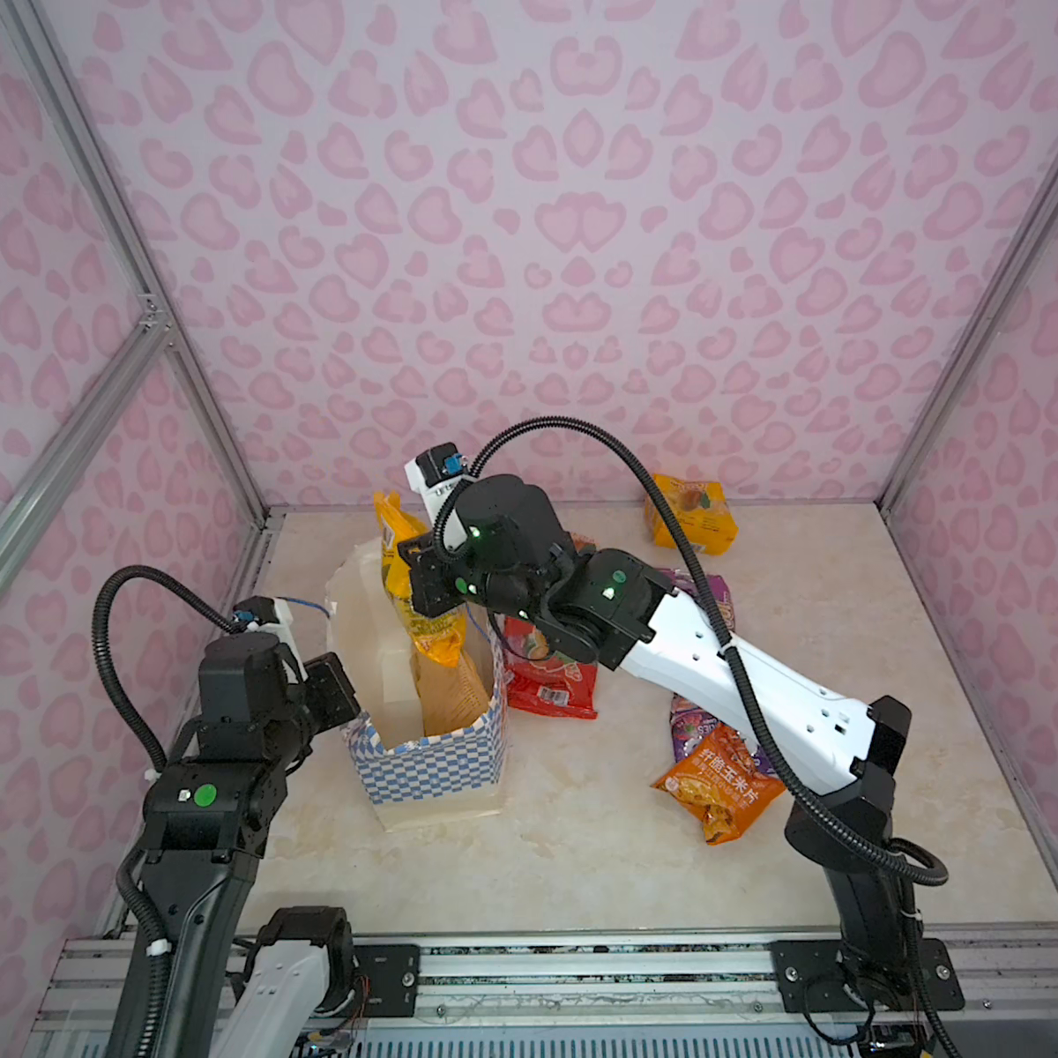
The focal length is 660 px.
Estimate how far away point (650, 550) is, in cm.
115.5
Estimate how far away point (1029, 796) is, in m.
0.935
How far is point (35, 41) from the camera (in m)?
0.695
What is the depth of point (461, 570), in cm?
57.3
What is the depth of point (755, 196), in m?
0.868
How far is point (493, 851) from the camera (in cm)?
84.8
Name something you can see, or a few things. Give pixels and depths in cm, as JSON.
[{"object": "orange corn chips bag", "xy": [720, 780], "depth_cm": 85.1}, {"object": "aluminium base rail", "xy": [736, 994], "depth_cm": 74.5}, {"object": "aluminium frame rail", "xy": [27, 24], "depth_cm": 68.4}]
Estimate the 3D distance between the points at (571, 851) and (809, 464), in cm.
80.0
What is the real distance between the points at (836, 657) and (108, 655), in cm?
95.4
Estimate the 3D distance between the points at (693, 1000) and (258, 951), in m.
0.468
